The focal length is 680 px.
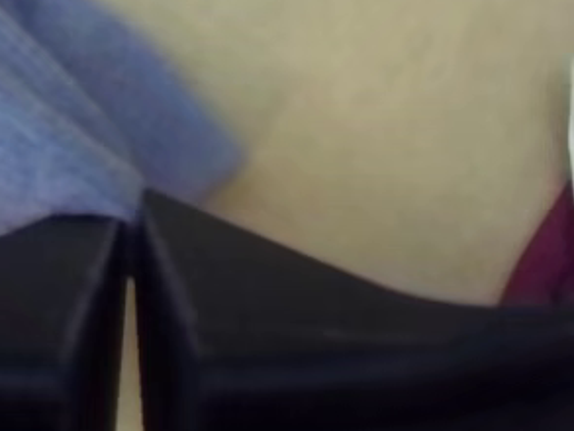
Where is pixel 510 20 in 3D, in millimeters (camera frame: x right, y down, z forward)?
(98, -77, 270)

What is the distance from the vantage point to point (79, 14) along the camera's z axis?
18.4 centimetres

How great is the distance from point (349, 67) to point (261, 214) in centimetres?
6.4

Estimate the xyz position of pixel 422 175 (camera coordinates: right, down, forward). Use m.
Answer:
(0.052, -0.014, 0.256)

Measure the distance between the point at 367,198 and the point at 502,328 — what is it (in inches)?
7.84

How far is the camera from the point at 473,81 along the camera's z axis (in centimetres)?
26.4

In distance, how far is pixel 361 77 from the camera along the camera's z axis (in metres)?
0.249

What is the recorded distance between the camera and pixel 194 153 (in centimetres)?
19.9

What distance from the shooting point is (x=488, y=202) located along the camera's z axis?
265 mm

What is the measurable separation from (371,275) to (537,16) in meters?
0.133

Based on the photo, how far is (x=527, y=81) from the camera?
272mm

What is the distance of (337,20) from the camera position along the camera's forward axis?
24.7 centimetres

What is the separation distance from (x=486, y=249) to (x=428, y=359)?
0.228 meters

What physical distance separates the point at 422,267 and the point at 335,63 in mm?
84

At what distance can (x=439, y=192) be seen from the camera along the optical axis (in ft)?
0.849

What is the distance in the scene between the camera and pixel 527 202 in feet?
0.890

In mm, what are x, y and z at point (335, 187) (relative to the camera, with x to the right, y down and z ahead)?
(18, -10, 246)
